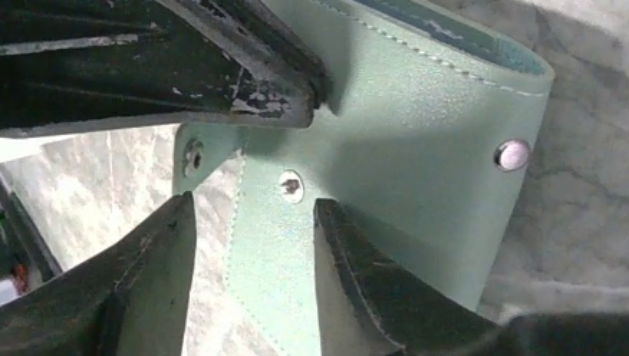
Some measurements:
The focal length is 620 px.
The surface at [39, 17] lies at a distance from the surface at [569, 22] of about 11 centimeters.
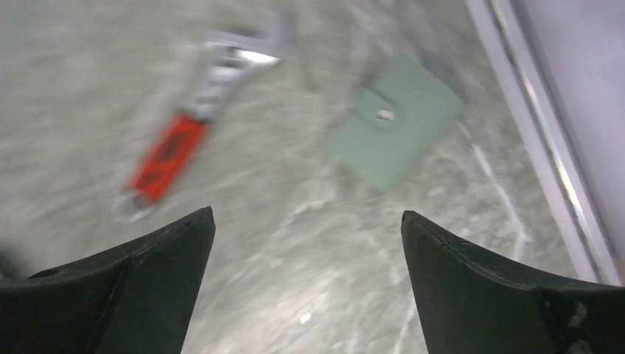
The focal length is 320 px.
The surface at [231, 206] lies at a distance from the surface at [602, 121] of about 35 centimeters.
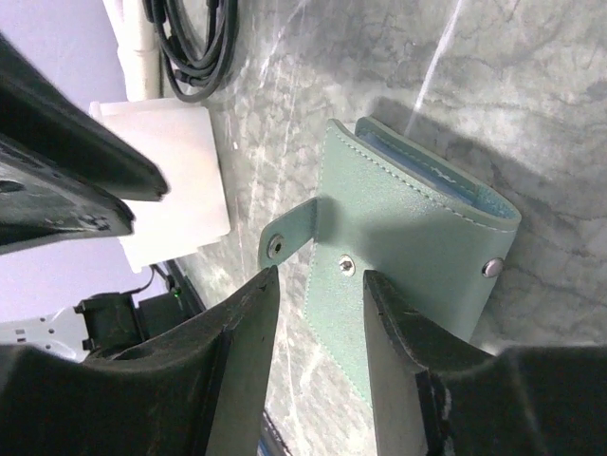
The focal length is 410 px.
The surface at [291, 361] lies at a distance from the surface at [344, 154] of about 20 centimeters.
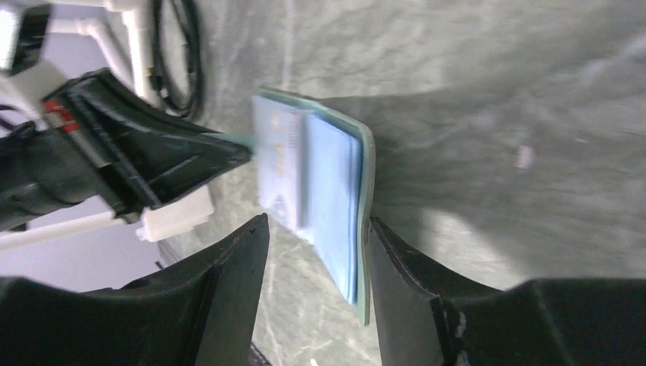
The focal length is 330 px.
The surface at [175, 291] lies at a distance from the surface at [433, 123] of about 12 centimeters.
